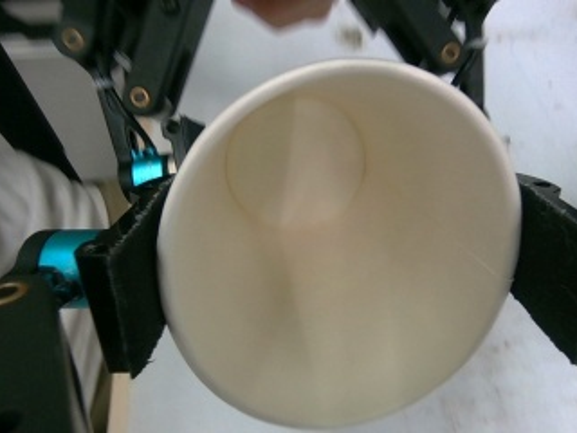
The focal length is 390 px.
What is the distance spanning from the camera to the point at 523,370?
0.660 feet

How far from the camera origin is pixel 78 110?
1.201m

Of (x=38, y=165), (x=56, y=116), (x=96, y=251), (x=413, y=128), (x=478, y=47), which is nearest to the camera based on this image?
(x=96, y=251)

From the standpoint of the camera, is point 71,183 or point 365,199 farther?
point 71,183

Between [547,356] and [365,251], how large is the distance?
0.499 ft

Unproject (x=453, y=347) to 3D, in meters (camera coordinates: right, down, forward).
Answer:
(0.040, 0.031, 0.092)

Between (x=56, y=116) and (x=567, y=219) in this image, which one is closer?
(x=567, y=219)

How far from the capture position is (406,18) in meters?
0.115

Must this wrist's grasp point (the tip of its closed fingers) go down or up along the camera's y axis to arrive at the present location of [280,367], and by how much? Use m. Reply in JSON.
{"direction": "down", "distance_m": 0.030}

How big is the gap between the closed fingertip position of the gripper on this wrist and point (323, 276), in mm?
20

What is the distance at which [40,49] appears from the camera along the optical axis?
4.442 ft

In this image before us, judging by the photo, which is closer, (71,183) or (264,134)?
(264,134)

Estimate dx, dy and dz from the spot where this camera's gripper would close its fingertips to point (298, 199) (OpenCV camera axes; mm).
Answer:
(-11, -13, 36)

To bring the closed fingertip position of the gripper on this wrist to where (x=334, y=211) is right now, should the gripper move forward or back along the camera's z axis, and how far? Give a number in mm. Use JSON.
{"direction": "forward", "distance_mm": 35}

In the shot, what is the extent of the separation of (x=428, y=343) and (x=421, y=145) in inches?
1.95

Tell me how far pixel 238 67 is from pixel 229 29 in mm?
52

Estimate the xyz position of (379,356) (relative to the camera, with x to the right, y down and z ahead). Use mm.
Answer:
(24, 36, 100)

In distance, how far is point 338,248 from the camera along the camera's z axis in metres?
0.135

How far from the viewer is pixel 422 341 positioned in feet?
0.318

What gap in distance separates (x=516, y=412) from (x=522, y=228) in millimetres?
156

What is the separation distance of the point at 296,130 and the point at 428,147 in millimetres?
57

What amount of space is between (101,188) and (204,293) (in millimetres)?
354

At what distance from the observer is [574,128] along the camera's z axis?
0.278 m

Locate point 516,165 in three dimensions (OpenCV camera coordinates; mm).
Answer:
(159, -36, 265)

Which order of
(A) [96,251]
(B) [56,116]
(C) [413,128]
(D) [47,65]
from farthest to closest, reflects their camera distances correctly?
(D) [47,65]
(B) [56,116]
(C) [413,128]
(A) [96,251]

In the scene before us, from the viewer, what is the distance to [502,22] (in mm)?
340

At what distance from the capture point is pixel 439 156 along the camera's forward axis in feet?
0.301
